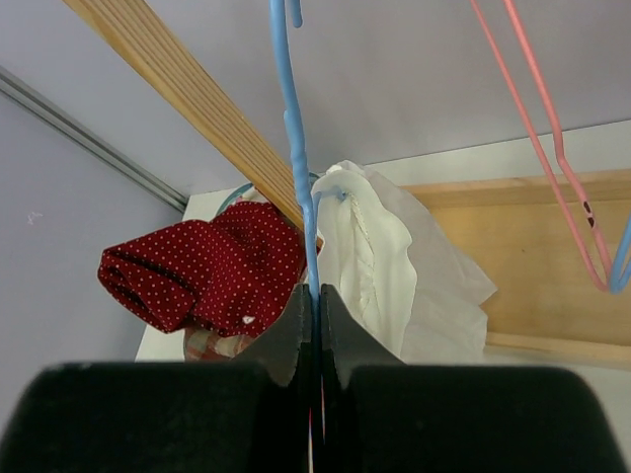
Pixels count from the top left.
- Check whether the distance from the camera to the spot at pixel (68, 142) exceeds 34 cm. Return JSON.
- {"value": true}
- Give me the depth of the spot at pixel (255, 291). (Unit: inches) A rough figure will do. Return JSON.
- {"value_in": 20}
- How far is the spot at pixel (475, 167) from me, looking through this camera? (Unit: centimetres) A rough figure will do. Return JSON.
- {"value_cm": 64}
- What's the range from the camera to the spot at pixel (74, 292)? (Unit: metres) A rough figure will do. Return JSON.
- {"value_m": 0.77}
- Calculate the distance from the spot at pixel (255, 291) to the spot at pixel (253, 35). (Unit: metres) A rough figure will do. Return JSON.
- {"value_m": 0.34}
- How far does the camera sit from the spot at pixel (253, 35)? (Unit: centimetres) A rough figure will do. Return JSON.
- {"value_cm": 54}
